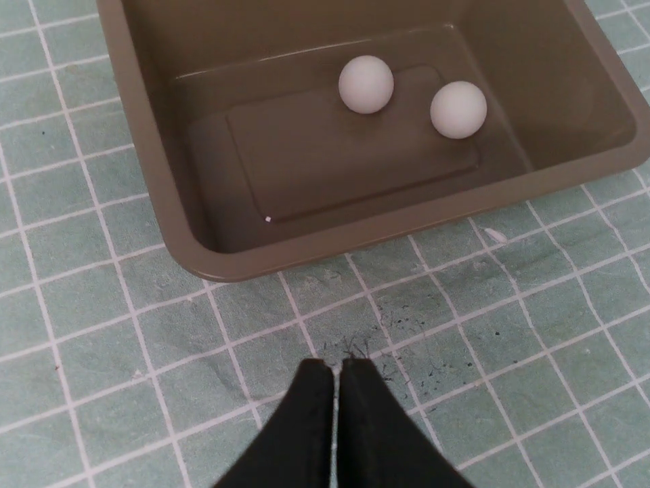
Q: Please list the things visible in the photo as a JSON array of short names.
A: ["brown bin", "white ball", "white ball", "green tiled surface", "black gripper fingers"]
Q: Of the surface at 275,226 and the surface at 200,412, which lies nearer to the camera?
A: The surface at 200,412.
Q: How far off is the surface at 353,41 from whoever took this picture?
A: About 19.0 inches.
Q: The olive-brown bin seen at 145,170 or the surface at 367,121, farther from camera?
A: The surface at 367,121.
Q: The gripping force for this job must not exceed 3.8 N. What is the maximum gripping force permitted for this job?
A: 3.8 N
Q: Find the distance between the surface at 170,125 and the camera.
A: About 15.5 inches.
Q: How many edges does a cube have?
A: Twelve edges
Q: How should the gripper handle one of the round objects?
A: Close the fingers gently and evenly on opposite sides of it so that it does not roll away.
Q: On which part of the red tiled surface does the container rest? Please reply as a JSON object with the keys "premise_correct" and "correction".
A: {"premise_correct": false, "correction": "The tiled surface is green with pale lines, not red."}
